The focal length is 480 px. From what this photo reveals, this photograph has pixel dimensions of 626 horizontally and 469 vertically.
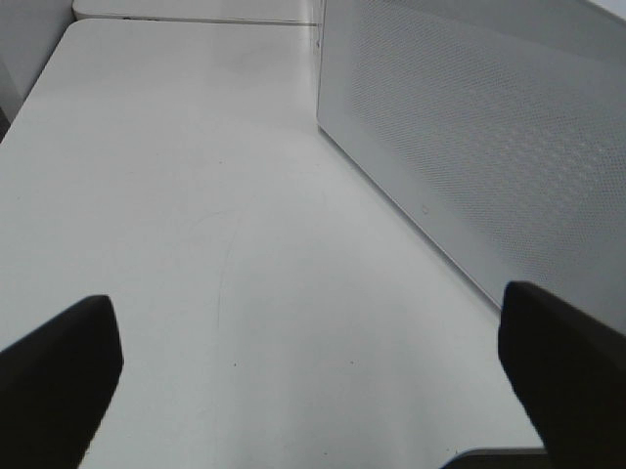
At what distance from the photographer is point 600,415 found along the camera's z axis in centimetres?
8.5

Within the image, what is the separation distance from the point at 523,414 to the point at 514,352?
0.960ft

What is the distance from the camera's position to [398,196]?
18.70 inches

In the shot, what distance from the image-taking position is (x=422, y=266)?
442mm

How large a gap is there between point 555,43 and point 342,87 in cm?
23.1

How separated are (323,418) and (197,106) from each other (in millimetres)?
386

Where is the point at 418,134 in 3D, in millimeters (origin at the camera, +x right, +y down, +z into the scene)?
(90, -67, 408)

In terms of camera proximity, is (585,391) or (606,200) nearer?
(585,391)

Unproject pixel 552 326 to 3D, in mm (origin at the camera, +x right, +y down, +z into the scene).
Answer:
(49, 23, 99)

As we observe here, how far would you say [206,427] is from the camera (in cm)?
34.7

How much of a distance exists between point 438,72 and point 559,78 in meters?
0.098

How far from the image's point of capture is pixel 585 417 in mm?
90

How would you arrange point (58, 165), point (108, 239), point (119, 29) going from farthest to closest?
point (119, 29)
point (58, 165)
point (108, 239)

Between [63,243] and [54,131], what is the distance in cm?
16.5

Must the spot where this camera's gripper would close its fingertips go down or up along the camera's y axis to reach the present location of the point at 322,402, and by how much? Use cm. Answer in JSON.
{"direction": "down", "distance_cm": 10.9}

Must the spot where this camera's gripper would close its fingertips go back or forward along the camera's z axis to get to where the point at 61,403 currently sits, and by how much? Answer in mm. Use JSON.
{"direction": "back", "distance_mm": 25}

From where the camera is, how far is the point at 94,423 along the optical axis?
10.8cm

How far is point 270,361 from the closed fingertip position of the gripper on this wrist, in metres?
0.275

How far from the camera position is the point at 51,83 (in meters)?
0.600

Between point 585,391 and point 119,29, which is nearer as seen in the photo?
point 585,391

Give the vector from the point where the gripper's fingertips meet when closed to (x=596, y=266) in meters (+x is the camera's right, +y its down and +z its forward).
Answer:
(0.181, 0.002, 0.188)

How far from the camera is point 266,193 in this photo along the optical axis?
0.493m

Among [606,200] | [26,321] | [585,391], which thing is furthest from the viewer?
[26,321]

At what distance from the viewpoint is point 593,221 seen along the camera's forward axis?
0.298m

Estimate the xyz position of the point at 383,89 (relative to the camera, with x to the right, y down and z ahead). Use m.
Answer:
(0.064, -0.109, 0.423)

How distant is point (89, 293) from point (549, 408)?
39.3 cm

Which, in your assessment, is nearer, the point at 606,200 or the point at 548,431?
the point at 548,431
